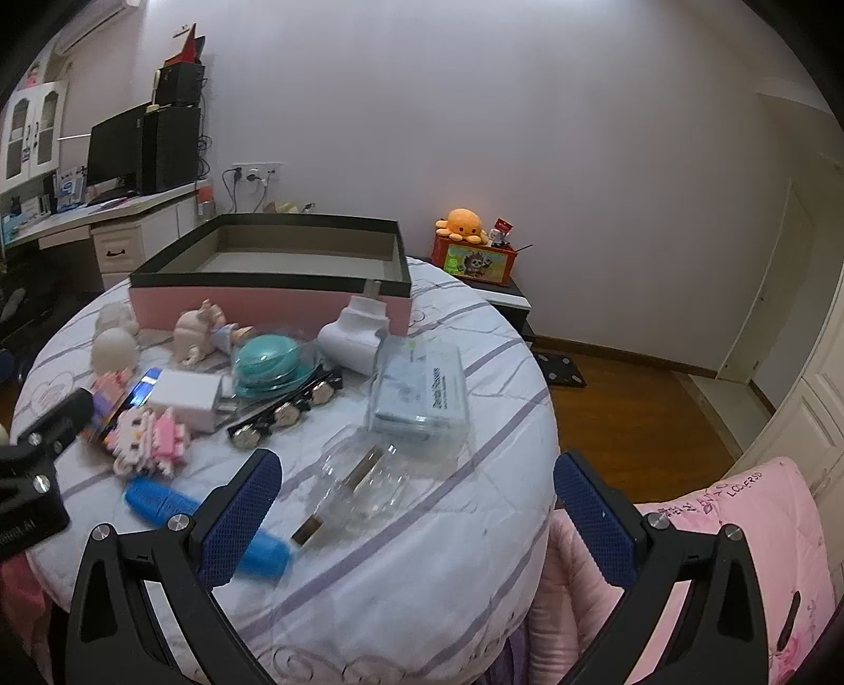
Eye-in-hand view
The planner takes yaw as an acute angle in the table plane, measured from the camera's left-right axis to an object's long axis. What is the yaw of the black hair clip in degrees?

57

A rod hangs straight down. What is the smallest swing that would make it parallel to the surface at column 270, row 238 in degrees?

13

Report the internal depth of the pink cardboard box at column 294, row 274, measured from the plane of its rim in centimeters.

5

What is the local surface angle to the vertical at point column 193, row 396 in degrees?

83

